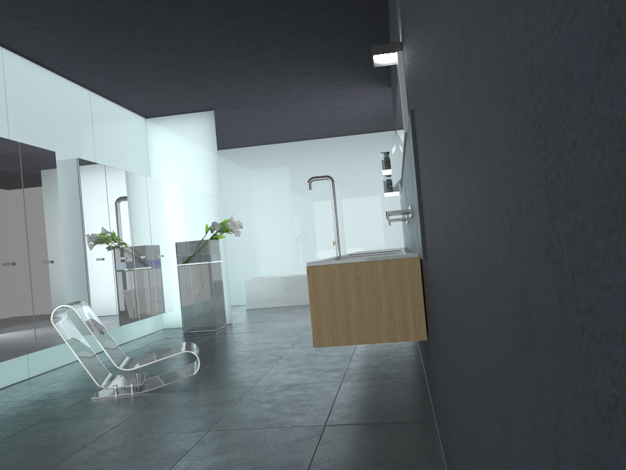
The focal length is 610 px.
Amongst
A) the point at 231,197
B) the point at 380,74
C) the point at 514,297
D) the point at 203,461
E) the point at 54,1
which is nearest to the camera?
the point at 514,297

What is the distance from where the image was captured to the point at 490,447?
1.23m

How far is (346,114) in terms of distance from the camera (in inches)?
474

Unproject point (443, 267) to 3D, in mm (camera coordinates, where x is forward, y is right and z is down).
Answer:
(2055, 445, 109)

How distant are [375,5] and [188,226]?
5518mm

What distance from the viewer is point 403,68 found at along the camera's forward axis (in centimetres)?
394

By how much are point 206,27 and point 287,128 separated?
5966 mm

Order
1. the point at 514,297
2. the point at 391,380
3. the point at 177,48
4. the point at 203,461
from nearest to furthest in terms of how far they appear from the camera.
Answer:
the point at 514,297 < the point at 203,461 < the point at 391,380 < the point at 177,48

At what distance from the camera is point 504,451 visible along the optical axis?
3.40 ft

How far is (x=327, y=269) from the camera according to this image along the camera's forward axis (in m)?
3.93

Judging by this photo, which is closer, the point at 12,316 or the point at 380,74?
the point at 12,316

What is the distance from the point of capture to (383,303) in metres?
3.88

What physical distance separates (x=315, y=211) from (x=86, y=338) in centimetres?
718

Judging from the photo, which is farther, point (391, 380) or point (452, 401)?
point (391, 380)

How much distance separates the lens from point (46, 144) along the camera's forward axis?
7651mm

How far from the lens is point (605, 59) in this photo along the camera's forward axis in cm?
42

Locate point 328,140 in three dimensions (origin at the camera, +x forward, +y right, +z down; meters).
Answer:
(14.30, 0.36, -2.22)

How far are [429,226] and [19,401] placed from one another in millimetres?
4681

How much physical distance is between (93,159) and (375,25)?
4.45 metres

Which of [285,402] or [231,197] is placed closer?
[285,402]

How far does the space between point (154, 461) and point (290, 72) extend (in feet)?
21.4

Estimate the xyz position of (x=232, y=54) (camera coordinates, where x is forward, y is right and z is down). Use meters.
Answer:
(7.91, -1.05, -2.34)

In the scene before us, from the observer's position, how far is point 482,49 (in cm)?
91
